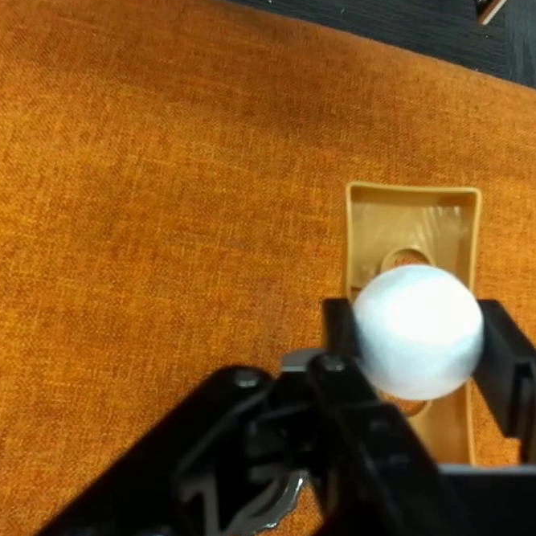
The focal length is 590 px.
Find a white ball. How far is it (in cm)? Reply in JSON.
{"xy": [415, 307], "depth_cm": 14.8}
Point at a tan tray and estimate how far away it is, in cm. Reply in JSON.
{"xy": [411, 225], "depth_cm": 18.8}
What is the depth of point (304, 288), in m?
0.32
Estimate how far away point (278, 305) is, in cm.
31.0
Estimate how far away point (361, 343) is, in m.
0.15
